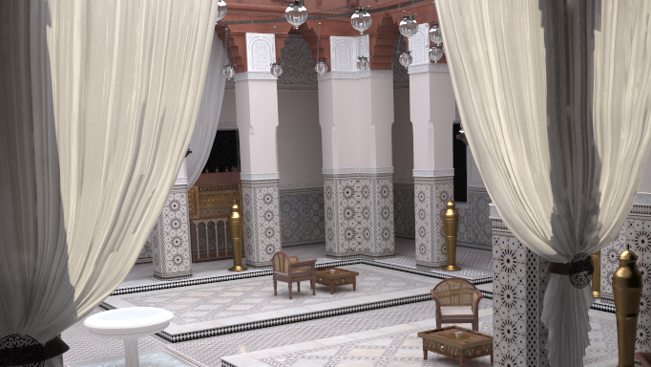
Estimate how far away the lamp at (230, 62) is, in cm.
543.8
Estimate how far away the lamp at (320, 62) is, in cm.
530.9
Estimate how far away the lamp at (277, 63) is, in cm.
540.8
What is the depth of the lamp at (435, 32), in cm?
456.4
